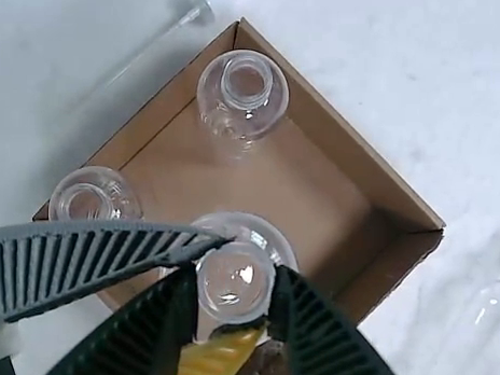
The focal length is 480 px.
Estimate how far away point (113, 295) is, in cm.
28.1
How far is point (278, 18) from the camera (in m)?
0.307
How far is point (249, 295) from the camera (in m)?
0.138
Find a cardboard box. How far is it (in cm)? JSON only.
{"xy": [355, 222], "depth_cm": 30.7}
